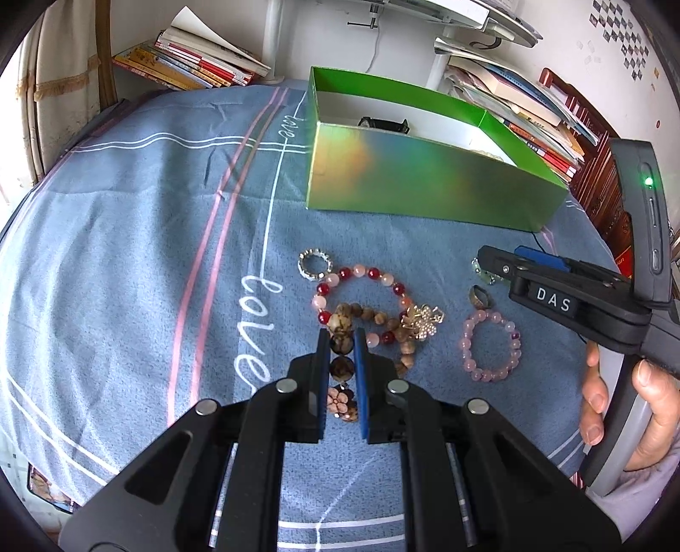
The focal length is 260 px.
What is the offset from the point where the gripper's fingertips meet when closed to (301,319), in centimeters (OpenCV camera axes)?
(-2.2, -0.6, 1.7)

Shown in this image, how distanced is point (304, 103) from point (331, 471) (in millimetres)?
426

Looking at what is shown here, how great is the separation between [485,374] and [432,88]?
1.822 ft

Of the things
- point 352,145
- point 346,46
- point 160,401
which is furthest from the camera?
point 346,46

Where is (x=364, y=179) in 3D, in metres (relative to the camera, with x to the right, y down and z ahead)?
(0.018, -0.064, 0.178)

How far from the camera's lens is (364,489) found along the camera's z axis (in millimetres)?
95

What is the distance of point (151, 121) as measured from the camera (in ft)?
0.872

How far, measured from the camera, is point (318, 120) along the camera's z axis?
0.140m

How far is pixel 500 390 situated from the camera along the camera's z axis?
0.448 feet

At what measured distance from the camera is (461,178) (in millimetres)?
182

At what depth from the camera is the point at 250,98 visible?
32.5 cm

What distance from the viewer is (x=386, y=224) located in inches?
8.08

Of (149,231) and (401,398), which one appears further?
(149,231)

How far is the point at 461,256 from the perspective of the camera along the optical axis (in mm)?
201

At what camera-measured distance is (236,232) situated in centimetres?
17.5

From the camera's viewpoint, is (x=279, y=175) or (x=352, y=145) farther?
(x=279, y=175)

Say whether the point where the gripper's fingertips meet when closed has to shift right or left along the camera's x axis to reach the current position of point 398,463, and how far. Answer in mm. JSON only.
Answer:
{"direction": "right", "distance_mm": 31}

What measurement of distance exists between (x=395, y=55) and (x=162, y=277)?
0.616 metres

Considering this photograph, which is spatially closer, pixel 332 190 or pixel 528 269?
pixel 528 269

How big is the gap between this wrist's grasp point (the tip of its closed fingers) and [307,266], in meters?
0.056

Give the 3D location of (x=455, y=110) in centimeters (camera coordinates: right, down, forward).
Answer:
(17.4, -24.0, 31.2)

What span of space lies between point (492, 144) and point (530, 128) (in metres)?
0.118

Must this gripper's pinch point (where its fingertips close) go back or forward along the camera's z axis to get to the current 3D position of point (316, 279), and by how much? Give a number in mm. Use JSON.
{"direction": "forward", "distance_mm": 32}

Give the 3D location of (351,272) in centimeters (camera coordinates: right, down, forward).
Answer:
(0.8, 0.2, 17.2)

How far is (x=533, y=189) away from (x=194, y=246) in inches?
11.61

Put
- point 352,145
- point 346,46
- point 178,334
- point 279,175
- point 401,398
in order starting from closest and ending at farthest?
point 401,398 → point 178,334 → point 352,145 → point 279,175 → point 346,46

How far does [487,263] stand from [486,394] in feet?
0.316
